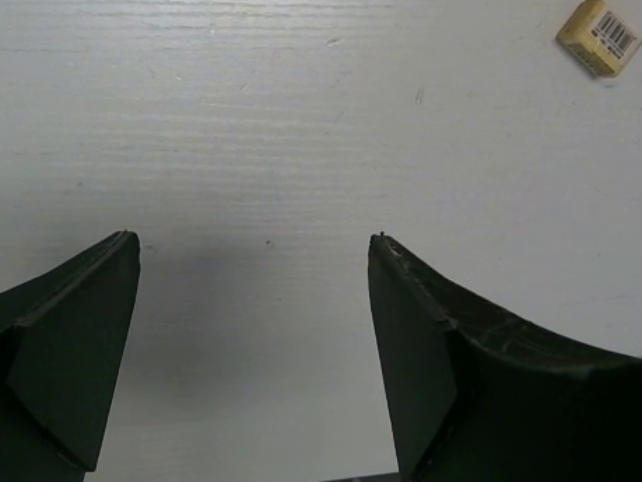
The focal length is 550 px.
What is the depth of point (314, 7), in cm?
24.1
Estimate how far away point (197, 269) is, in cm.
25.5
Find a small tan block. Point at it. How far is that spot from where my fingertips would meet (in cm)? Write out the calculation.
Where the fingertips would meet: pixel (250, 246), depth ≈ 14.9 cm
Small tan block: pixel (596, 35), depth ≈ 25.4 cm
Ahead = object depth − fingertip depth = 25.4 − 14.9 = 10.5 cm
Right of the fingertips ≈ 15.7 cm
Down from the fingertips ≈ -8.6 cm
Total distance = √(ahead² + right² + down²) = √(10.5² + 15.7² + (-8.6)²) = 20.8 cm
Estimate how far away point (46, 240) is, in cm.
24.1
